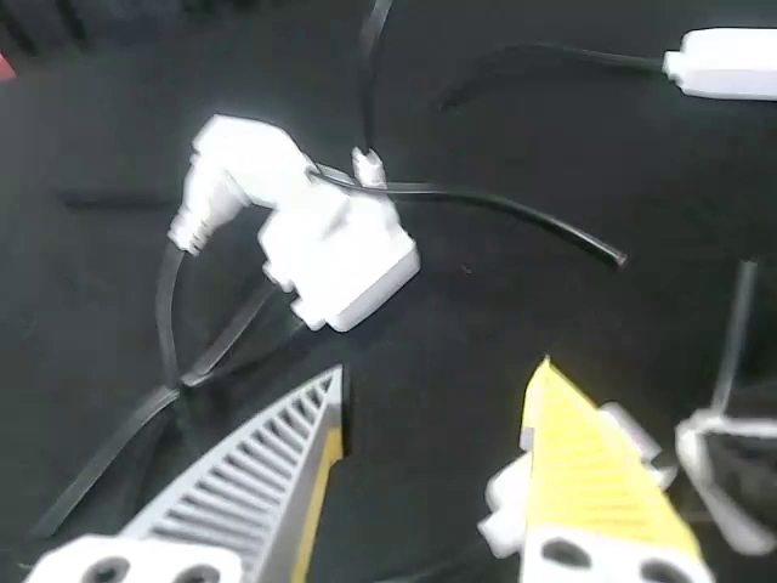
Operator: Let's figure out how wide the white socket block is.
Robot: Around 2.4 in across.
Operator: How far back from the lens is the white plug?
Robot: The depth is 9.6 in.
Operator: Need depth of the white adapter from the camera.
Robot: Roughly 10.6 in.
